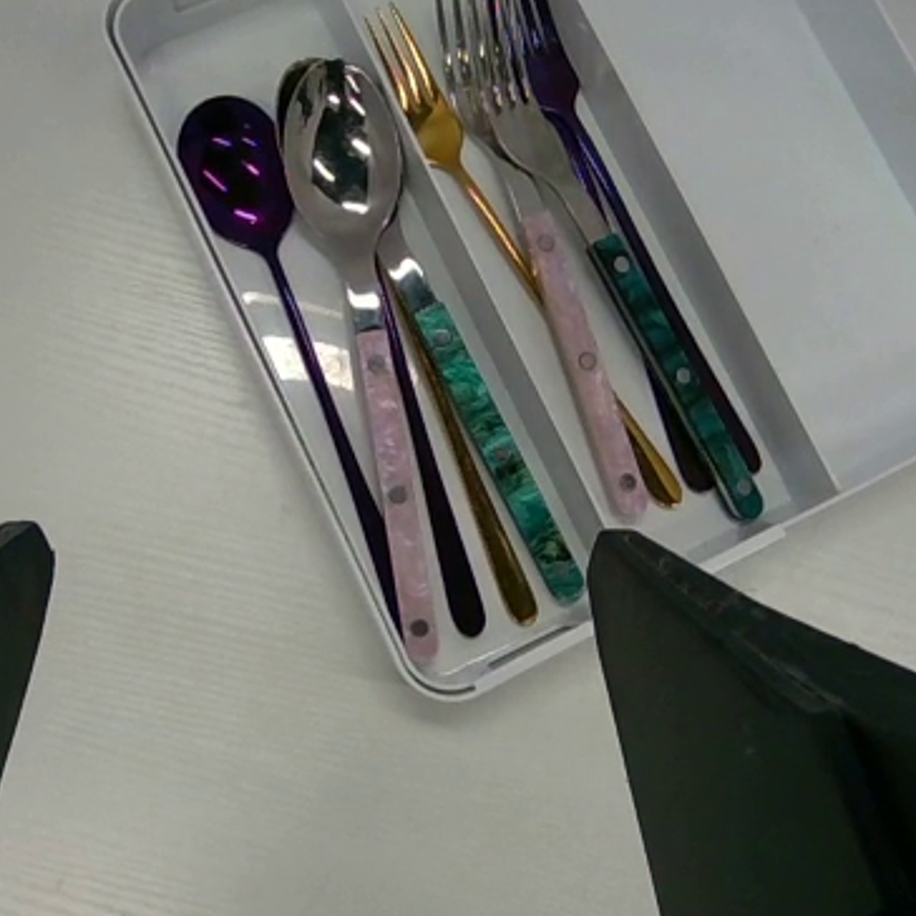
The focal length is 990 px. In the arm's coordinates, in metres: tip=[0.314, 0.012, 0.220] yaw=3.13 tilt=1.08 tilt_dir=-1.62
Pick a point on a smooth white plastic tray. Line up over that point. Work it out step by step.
Smooth white plastic tray: at (859, 295)
Going straight down, the gripper lands at: (295, 597)
Gap right in the image ≈ 0.214 m
Gap up in the image ≈ 0.116 m
Image right, in the arm's axes = (cos(yaw), sin(yaw)) = (cos(3.13), sin(3.13)) = (-1.000, 0.012)
Image up, in the arm's axes = (-sin(yaw), cos(yaw)) = (-0.012, -1.000)
Move = gap right * image right + gap up * image up = 0.214 * (-1.000, 0.012) + 0.116 * (-0.012, -1.000) = (-0.215, -0.113) m
Target = tip + move = (0.314, 0.012) + (-0.215, -0.113) = (0.099, -0.101) m
Distance to move = sqrt((-0.215)^2 + (-0.113)^2) = 0.243 m
Lined up already (within 0.02 m)? 0.243 >= 0.02, so no
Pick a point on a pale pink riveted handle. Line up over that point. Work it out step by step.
Pale pink riveted handle: at (383, 406)
Going straight down, the gripper lands at: (295, 597)
Gap right in the image ≈ 0.029 m
Gap up in the image ≈ 0.065 m
Image right, in the arm's axes = (cos(yaw), sin(yaw)) = (cos(3.13), sin(3.13)) = (-1.000, 0.012)
Image up, in the arm's axes = (-sin(yaw), cos(yaw)) = (-0.012, -1.000)
Move = gap right * image right + gap up * image up = 0.029 * (-1.000, 0.012) + 0.065 * (-0.012, -1.000) = (-0.030, -0.065) m
Target = tip + move = (0.314, 0.012) + (-0.030, -0.065) = (0.284, -0.053) m
Distance to move = sqrt((-0.030)^2 + (-0.065)^2) = 0.072 m
Lined up already (within 0.02 m)? 0.072 >= 0.02, so no
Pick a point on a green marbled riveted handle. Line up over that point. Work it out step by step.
Green marbled riveted handle: at (625, 280)
Going straight down, the gripper lands at: (295, 597)
Gap right in the image ≈ 0.117 m
Gap up in the image ≈ 0.114 m
Image right, in the arm's axes = (cos(yaw), sin(yaw)) = (cos(3.13), sin(3.13)) = (-1.000, 0.012)
Image up, in the arm's axes = (-sin(yaw), cos(yaw)) = (-0.012, -1.000)
Move = gap right * image right + gap up * image up = 0.117 * (-1.000, 0.012) + 0.114 * (-0.012, -1.000) = (-0.118, -0.113) m
Target = tip + move = (0.314, 0.012) + (-0.118, -0.113) = (0.196, -0.101) m
Distance to move = sqrt((-0.118)^2 + (-0.113)^2) = 0.163 m
Lined up already (within 0.02 m)? 0.163 >= 0.02, so no
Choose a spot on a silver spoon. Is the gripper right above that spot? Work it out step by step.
Silver spoon: at (346, 174)
Going straight down, the gripper lands at: (295, 597)
Gap right in the image ≈ 0.014 m
Gap up in the image ≈ 0.144 m
Image right, in the arm's axes = (cos(yaw), sin(yaw)) = (cos(3.13), sin(3.13)) = (-1.000, 0.012)
Image up, in the arm's axes = (-sin(yaw), cos(yaw)) = (-0.012, -1.000)
Move = gap right * image right + gap up * image up = 0.014 * (-1.000, 0.012) + 0.144 * (-0.012, -1.000) = (-0.016, -0.144) m
Target = tip + move = (0.314, 0.012) + (-0.016, -0.144) = (0.298, -0.132) m
Distance to move = sqrt((-0.016)^2 + (-0.144)^2) = 0.145 m
Lined up (within 0.02 m)? 0.145 >= 0.02, so no
